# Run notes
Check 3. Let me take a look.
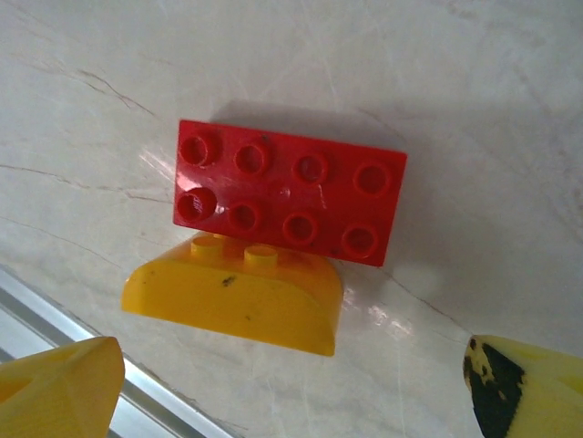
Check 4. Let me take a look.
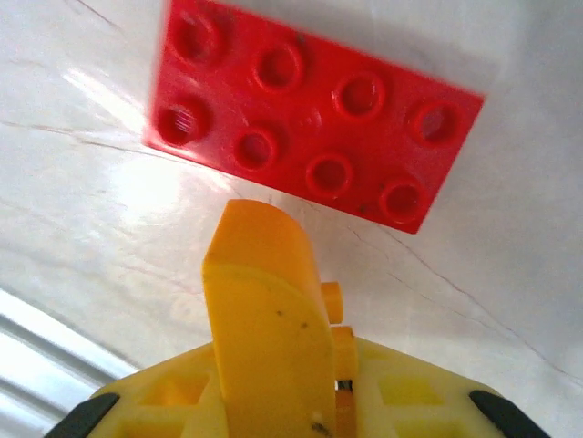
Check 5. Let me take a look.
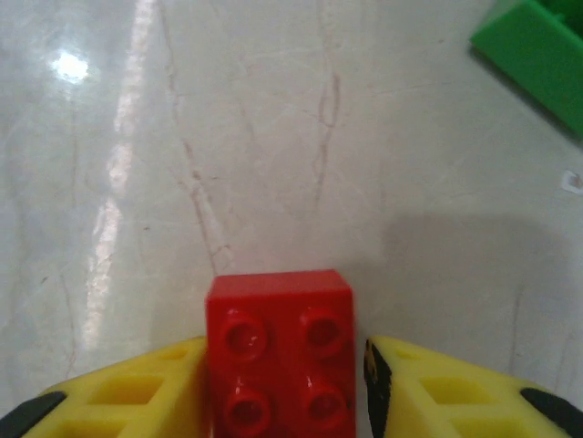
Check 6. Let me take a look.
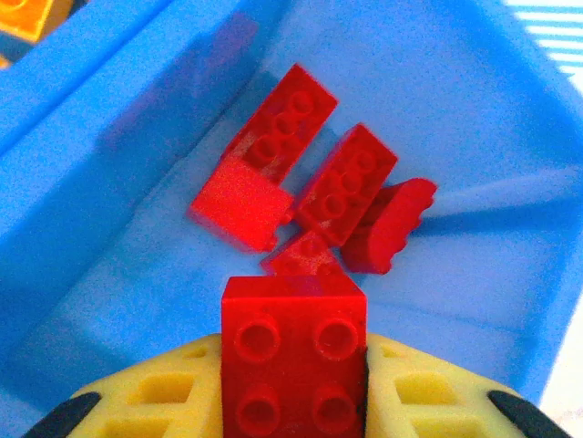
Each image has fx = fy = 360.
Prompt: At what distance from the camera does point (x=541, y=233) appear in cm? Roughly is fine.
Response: 14 centimeters

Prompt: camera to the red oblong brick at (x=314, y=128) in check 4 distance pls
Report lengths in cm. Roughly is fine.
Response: 7 centimeters

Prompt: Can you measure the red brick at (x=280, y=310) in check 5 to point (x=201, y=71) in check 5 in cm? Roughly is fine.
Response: 6 centimeters

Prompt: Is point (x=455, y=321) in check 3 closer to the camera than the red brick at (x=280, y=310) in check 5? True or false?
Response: False

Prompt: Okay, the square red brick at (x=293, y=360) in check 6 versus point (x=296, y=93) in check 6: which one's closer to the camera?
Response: The square red brick at (x=293, y=360) in check 6

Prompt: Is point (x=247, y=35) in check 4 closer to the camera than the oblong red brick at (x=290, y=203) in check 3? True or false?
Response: True

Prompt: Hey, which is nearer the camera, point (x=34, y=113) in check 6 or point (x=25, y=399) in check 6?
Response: Point (x=34, y=113) in check 6

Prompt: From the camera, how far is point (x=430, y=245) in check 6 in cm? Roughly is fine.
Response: 19 centimeters

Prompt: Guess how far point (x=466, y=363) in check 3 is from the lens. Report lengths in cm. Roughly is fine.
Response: 9 centimeters

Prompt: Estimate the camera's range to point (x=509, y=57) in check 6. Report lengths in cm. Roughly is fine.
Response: 13 centimeters

